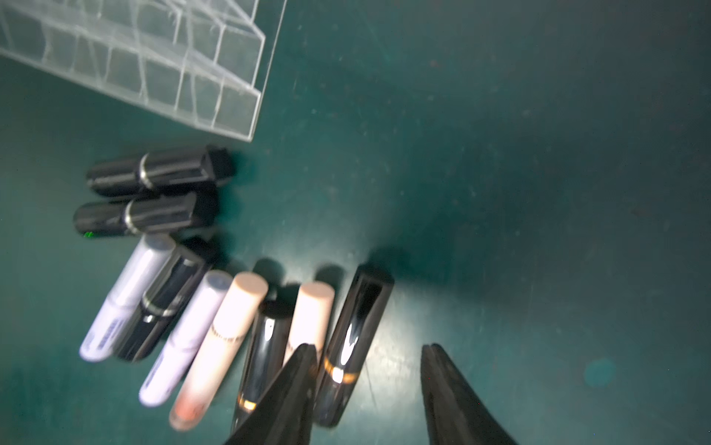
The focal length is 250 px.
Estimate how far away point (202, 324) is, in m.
0.144
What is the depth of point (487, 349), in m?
0.130
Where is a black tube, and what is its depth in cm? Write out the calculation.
Location: (371, 286)
Opposite edges: (330, 339), (367, 353)
Size in pixels = sqrt((367 - 330)^2 + (353 - 339)^2) = 40 px
True size ≈ 1.9 cm
Distance from the camera = focal length * true size / size in pixels = 250 * 1.9 / 40 = 11.9 cm
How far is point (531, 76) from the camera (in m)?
0.117
